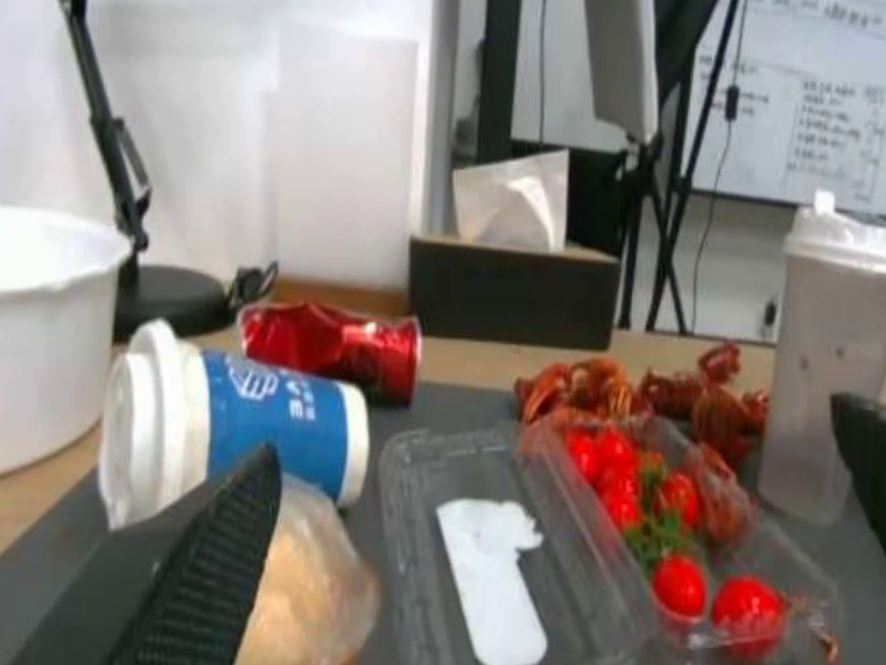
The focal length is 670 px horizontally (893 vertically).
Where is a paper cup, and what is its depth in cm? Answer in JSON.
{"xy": [238, 423], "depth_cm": 32.7}
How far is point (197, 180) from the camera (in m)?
0.79
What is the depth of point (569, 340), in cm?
73.9
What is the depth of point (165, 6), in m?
0.74
